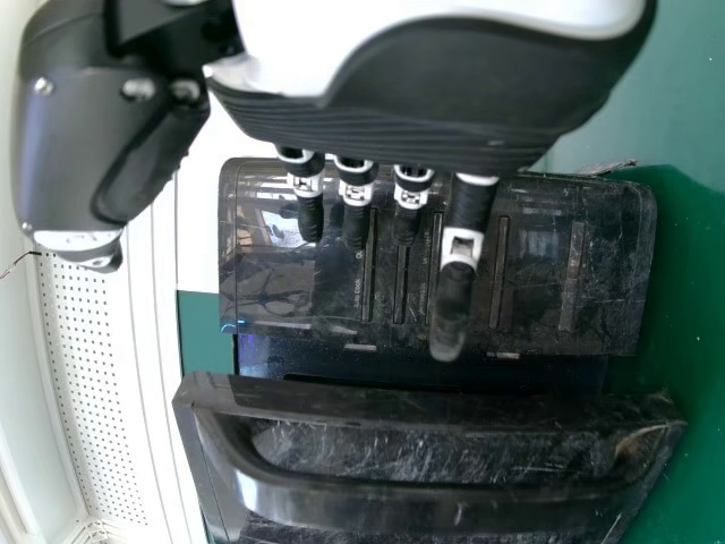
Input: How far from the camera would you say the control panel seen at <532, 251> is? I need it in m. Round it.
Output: Somewhere near 0.22 m.
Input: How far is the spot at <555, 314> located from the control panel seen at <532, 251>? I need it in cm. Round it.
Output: Just about 4 cm.
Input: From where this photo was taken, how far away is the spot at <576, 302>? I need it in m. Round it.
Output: Approximately 0.22 m.
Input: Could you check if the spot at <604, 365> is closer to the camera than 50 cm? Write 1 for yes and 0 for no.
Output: 1
